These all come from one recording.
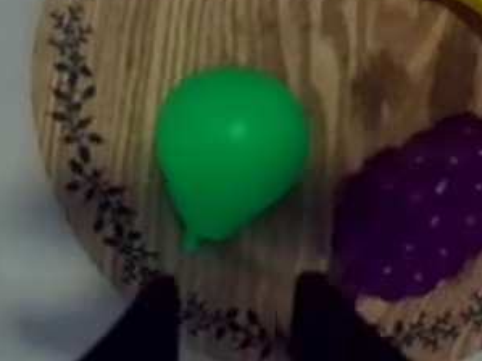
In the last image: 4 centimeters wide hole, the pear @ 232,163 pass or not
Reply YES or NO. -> NO
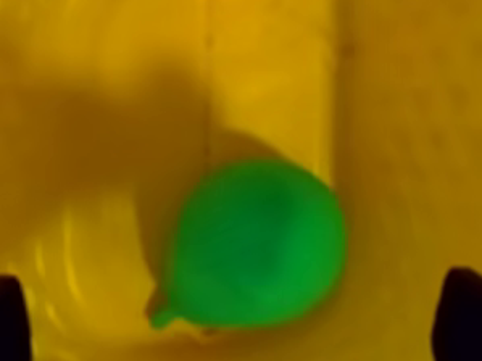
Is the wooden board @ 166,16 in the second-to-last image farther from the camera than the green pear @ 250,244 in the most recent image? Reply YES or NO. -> YES
